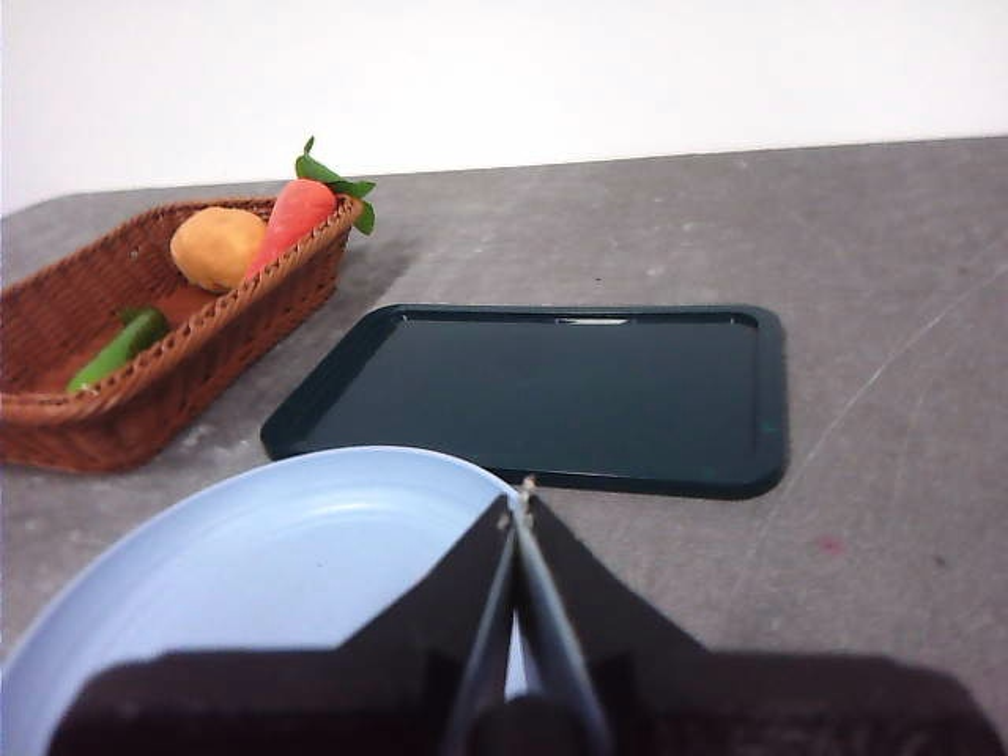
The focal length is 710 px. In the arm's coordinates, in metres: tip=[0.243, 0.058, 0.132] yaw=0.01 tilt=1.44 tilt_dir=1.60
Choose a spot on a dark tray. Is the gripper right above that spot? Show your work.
Dark tray: at (552, 396)
Where the gripper would land: below the image
Error right in the image ≈ 0.007 m
Error up in the image ≈ 0.222 m
Image right, in the arm's axes = (cos(yaw), sin(yaw)) = (cos(0.01), sin(0.01)) = (1.000, 0.010)
Image up, in the arm's axes = (-sin(yaw), cos(yaw)) = (-0.010, 1.000)
Move = error right * image right + error up * image up = 0.007 * (1.000, 0.010) + 0.222 * (-0.010, 1.000) = (0.005, 0.222) m
New position = tip + move = (0.243, 0.058) + (0.005, 0.222) = (0.248, 0.280) m
Length of the move = sqrt(0.005^2 + 0.222^2) = 0.222 m
Lined up (within 0.02 m)? 0.222 >= 0.02, so no
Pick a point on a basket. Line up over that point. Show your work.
Basket: at (156, 402)
Where the gripper would land: below the image
Error right in the image ≈ -0.196 m
Error up in the image ≈ 0.211 m
Image right, in the arm's axes = (cos(yaw), sin(yaw)) = (cos(0.01), sin(0.01)) = (1.000, 0.010)
Image up, in the arm's axes = (-sin(yaw), cos(yaw)) = (-0.010, 1.000)
Move = error right * image right + error up * image up = -0.196 * (1.000, 0.010) + 0.211 * (-0.010, 1.000) = (-0.198, 0.209) m
New position = tip + move = (0.243, 0.058) + (-0.198, 0.209) = (0.045, 0.267) m
Length of the move = sqrt((-0.198)^2 + 0.209^2) = 0.288 m
Lined up before the move (within 0.02 m)? 0.288 >= 0.02, so no
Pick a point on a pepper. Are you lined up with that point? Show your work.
Pepper: at (115, 347)
Where the gripper would land: below the image
Error right in the image ≈ -0.239 m
Error up in the image ≈ 0.261 m
Image right, in the arm's axes = (cos(yaw), sin(yaw)) = (cos(0.01), sin(0.01)) = (1.000, 0.010)
Image up, in the arm's axes = (-sin(yaw), cos(yaw)) = (-0.010, 1.000)
Move = error right * image right + error up * image up = -0.239 * (1.000, 0.010) + 0.261 * (-0.010, 1.000) = (-0.242, 0.259) m
New position = tip + move = (0.243, 0.058) + (-0.242, 0.259) = (0.001, 0.317) m
Length of the move = sqrt((-0.242)^2 + 0.259^2) = 0.354 m
Lined up (within 0.02 m)? 0.354 >= 0.02, so no
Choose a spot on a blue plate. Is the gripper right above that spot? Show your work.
Blue plate: at (268, 567)
Where the gripper would land: below the image
Error right in the image ≈ -0.121 m
Error up in the image ≈ 0.123 m
Image right, in the arm's axes = (cos(yaw), sin(yaw)) = (cos(0.01), sin(0.01)) = (1.000, 0.010)
Image up, in the arm's axes = (-sin(yaw), cos(yaw)) = (-0.010, 1.000)
Move = error right * image right + error up * image up = -0.121 * (1.000, 0.010) + 0.123 * (-0.010, 1.000) = (-0.122, 0.122) m
New position = tip + move = (0.243, 0.058) + (-0.122, 0.122) = (0.121, 0.180) m
Length of the move = sqrt((-0.122)^2 + 0.122^2) = 0.173 m
Lined up (within 0.02 m)? 0.173 >= 0.02, so no
